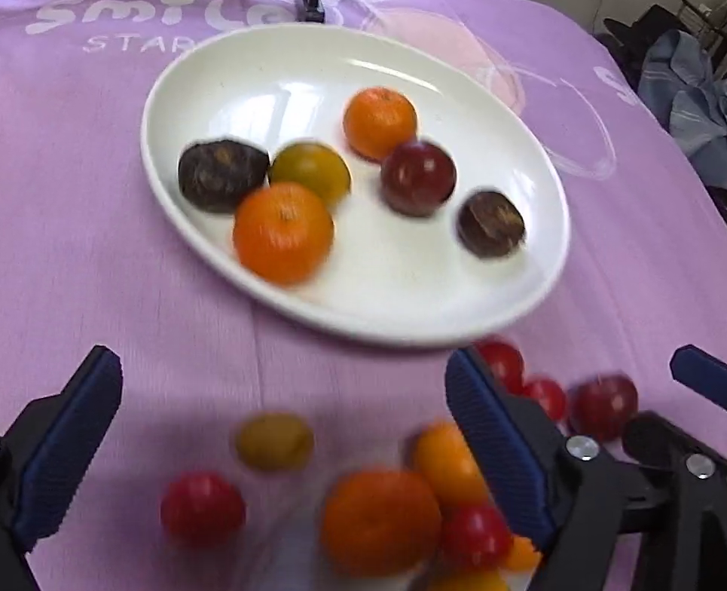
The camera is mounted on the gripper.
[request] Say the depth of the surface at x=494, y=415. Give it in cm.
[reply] Roughly 9.6 centimeters.
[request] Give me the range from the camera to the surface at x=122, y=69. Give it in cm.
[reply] It's 25.8 centimeters away.
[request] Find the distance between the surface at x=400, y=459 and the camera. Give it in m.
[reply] The depth is 0.194 meters.
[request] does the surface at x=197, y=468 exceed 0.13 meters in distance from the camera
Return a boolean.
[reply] True
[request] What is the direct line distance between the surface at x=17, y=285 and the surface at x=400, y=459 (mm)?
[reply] Best guess: 192 millimeters.
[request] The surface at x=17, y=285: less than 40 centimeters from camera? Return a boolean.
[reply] True
